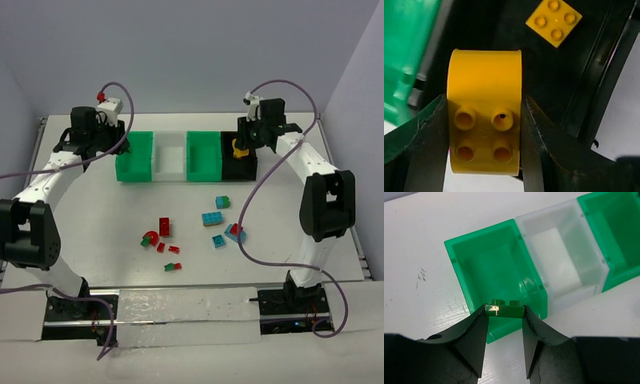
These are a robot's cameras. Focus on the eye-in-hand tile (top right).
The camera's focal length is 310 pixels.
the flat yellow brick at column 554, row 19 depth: 24.2 cm.
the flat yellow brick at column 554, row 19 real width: 3.1 cm.
